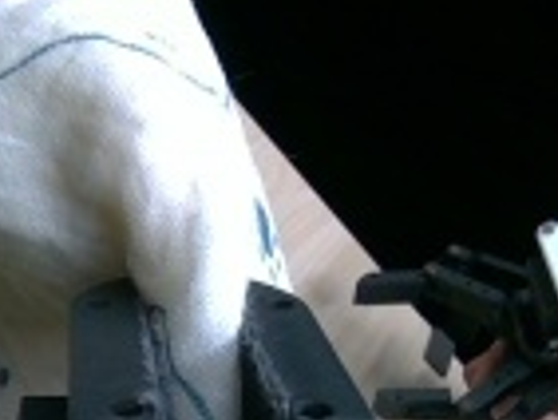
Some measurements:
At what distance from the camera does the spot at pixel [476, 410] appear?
Approximately 491 mm.
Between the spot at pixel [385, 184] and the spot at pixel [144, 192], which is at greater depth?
The spot at pixel [385, 184].
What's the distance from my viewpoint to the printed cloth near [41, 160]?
Approximately 98 mm.
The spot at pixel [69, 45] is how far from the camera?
Approximately 99 mm.
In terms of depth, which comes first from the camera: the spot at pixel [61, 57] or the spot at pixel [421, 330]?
The spot at pixel [61, 57].
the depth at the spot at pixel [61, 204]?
Approximately 98 mm.
